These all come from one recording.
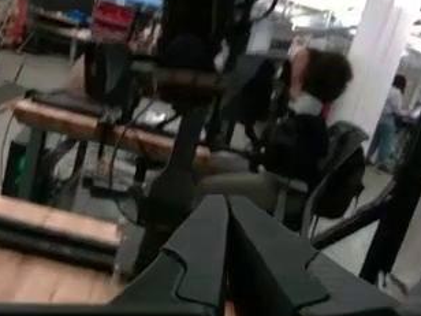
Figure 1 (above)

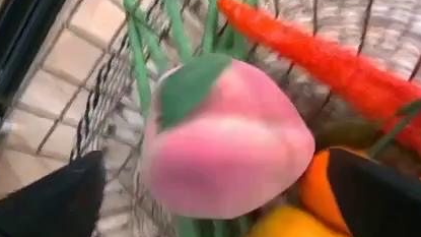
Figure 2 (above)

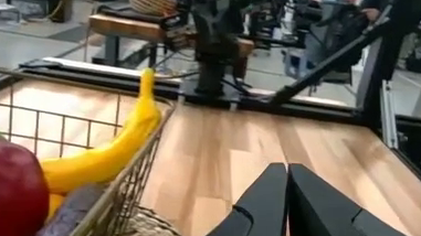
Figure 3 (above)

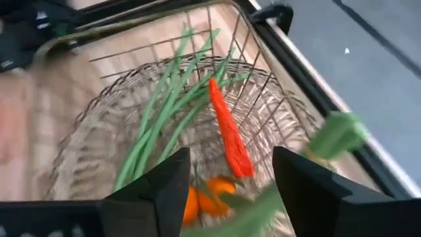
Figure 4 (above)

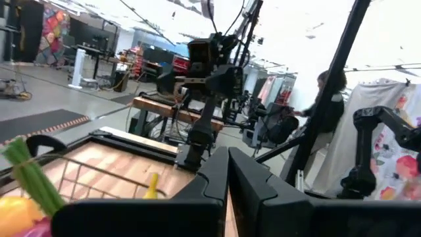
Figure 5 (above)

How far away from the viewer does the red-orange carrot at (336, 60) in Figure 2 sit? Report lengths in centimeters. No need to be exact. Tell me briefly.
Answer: That's 16 centimeters.
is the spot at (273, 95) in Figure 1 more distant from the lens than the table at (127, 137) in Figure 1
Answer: no
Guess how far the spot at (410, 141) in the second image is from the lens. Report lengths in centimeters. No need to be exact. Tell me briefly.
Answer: It's roughly 16 centimeters from the lens.
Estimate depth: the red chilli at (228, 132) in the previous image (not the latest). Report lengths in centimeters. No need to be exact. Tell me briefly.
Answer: It's 24 centimeters away.
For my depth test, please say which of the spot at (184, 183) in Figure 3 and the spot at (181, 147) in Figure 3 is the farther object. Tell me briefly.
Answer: The spot at (181, 147) in Figure 3, I'd say.
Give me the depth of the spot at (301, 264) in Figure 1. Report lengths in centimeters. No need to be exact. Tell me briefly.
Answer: Close to 7 centimeters.
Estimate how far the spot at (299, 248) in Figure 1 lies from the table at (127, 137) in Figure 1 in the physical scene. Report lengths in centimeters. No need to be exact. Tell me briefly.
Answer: About 165 centimeters, straight-line.
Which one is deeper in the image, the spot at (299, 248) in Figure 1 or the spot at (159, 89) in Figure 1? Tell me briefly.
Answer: That would be the spot at (159, 89) in Figure 1.
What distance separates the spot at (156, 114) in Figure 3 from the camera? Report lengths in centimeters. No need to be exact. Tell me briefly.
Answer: 34 centimeters, roughly.
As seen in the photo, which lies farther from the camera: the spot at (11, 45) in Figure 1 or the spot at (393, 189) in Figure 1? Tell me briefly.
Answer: Farther: the spot at (11, 45) in Figure 1
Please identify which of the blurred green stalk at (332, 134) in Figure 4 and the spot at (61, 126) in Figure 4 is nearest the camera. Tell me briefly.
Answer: The nearer one is the blurred green stalk at (332, 134) in Figure 4.
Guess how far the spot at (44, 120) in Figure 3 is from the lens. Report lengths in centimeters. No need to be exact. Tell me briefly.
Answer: I'd estimate 58 centimeters.
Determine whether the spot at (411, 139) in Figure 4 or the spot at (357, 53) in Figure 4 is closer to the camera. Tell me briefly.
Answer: Pretty sure it's the spot at (411, 139) in Figure 4.
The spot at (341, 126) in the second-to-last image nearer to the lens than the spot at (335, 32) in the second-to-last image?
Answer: yes
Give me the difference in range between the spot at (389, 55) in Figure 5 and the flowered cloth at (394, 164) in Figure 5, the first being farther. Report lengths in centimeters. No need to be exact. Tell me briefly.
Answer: The gap is 152 centimeters.
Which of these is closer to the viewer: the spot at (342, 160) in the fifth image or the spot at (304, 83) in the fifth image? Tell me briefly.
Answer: Should be the spot at (342, 160) in the fifth image.
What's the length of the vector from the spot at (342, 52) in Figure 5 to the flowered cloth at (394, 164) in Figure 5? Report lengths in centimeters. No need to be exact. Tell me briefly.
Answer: The distance is about 218 centimeters.
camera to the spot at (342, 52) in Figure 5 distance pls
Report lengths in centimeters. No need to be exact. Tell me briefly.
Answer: 66 centimeters from the camera.
